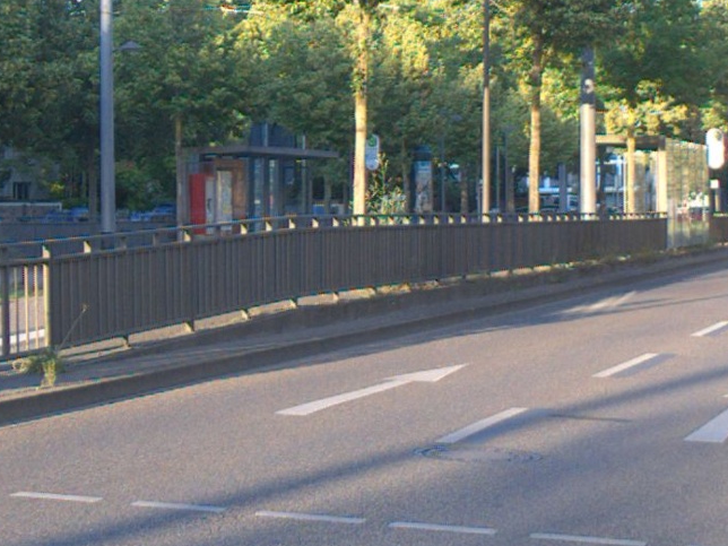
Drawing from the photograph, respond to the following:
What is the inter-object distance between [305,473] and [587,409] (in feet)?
13.0

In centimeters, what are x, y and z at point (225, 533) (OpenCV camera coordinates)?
(-66, 117, 870)

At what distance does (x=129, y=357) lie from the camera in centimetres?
1561

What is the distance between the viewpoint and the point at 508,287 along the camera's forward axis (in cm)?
2841

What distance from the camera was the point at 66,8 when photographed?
5963 cm

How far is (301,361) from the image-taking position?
710 inches

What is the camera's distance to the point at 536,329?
2303 centimetres

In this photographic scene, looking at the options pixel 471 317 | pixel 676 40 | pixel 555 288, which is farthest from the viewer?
pixel 676 40

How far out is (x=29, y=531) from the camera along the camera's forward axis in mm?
8683

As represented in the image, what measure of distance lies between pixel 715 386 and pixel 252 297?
16.3ft

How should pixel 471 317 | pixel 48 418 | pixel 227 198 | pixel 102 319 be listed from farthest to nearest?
pixel 227 198, pixel 471 317, pixel 102 319, pixel 48 418

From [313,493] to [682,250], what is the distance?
122 feet

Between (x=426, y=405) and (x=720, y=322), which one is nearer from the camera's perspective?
(x=426, y=405)

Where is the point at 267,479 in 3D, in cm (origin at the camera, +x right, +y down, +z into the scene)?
(-55, 111, 1040)

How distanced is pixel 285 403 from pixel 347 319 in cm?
710

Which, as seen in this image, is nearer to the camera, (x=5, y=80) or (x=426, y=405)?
(x=426, y=405)

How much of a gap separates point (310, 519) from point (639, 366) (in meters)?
9.60

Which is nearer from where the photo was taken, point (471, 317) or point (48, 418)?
point (48, 418)

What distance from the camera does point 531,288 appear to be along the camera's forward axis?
98.5ft

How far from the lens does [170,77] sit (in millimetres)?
46220

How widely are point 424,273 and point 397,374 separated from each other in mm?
8171

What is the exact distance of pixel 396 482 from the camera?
10.4 m

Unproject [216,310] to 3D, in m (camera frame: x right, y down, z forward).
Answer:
(-1.44, 0.34, 17.79)
